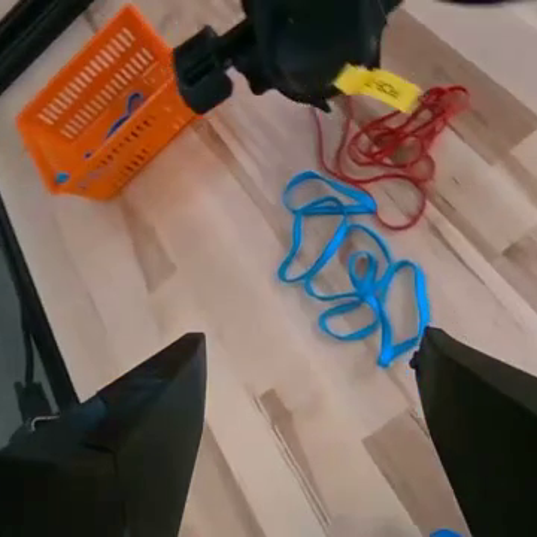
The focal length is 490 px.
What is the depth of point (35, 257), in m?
0.471
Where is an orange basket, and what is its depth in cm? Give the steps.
Position in the image: (108, 112)
Edge pixels: (63, 69), (151, 158)
Size in pixels = sqrt((151 - 63)^2 + (158 - 69)^2) = 125 px
Real size: about 11.7 cm
Depth = focal length * real size / size in pixels = 490 * 11.7 / 125 = 45.9 cm
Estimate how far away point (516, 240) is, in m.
0.303
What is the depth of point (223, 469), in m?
0.339
